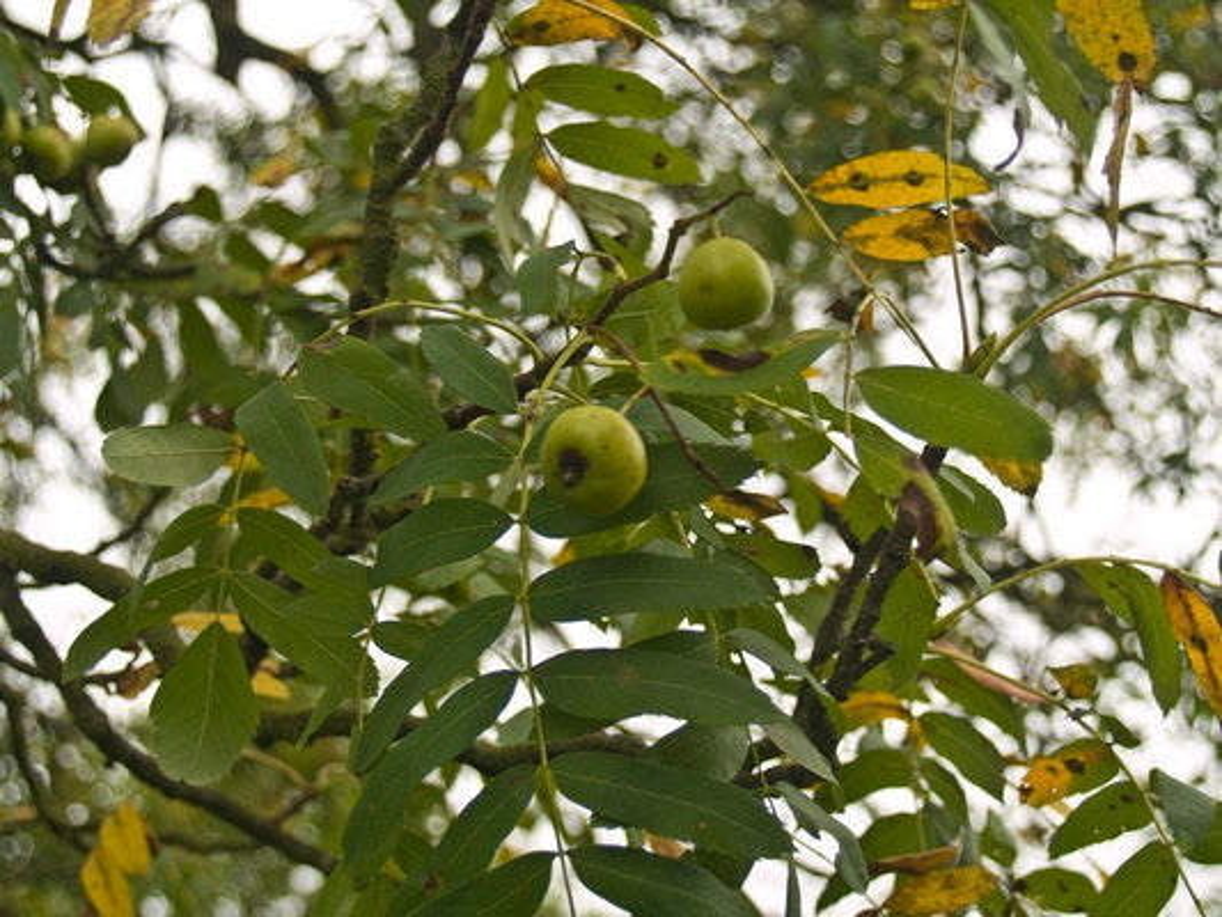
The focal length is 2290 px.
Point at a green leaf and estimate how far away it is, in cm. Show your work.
Pixel: (649, 688)
Edge pixels: (535, 672), (782, 714)
Span in the image = √((782 − 535)² + (714 − 672)²) = 251 px
Physical span ≈ 5.4 cm
Distance from the camera = focal length × physical span ÷ span in the image = 2290 × 5.4 ÷ 251 = 49.3 cm
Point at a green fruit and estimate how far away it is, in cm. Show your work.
Pixel: (592, 459)
Edge pixels: (569, 409), (615, 512)
Span in the image = √((615 − 569)² + (512 − 409)²) = 113 px
Physical span ≈ 2.4 cm
Distance from the camera = focal length × physical span ÷ span in the image = 2290 × 2.4 ÷ 113 = 48.6 cm
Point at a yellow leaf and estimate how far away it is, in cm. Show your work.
Pixel: (895, 179)
Edge pixels: (808, 186), (982, 177)
Span in the image = √((982 − 808)² + (186 − 177)²) = 174 px
Physical span ≈ 4.6 cm
Distance from the camera = focal length × physical span ÷ span in the image = 2290 × 4.6 ÷ 174 = 60.5 cm
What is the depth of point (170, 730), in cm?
56.6
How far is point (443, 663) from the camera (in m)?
0.502
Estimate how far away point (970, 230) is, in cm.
59.4
